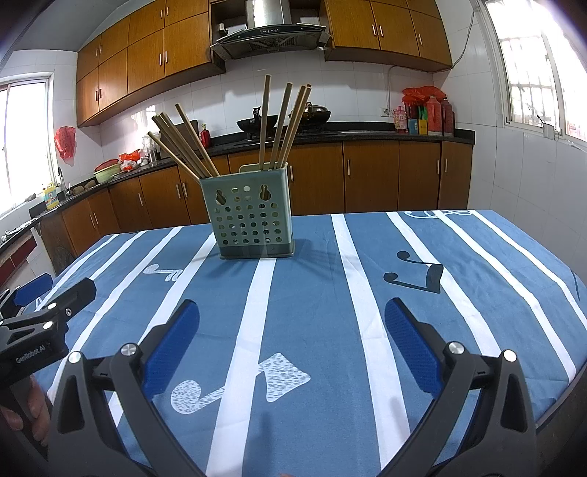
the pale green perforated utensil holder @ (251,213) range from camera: 0.334 metres
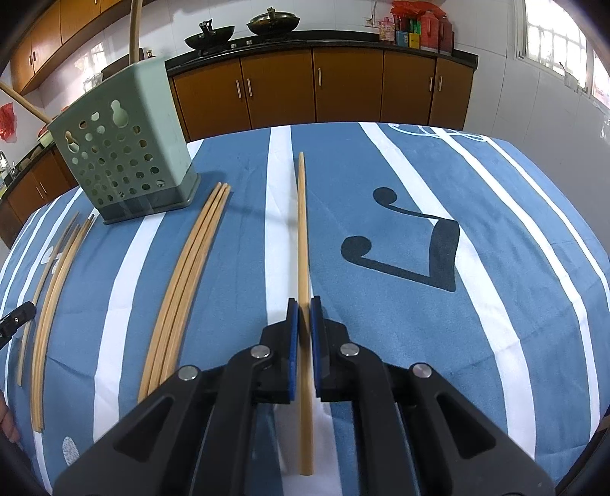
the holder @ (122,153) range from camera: 0.145 metres
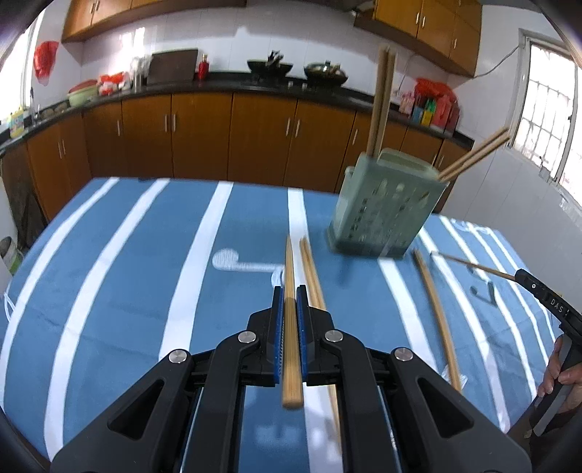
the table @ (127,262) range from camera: 0.228 metres
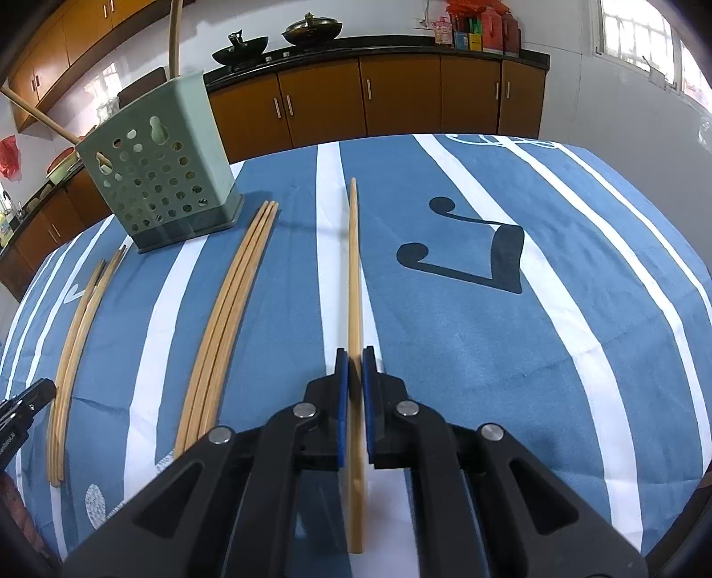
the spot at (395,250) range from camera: 0.179 metres
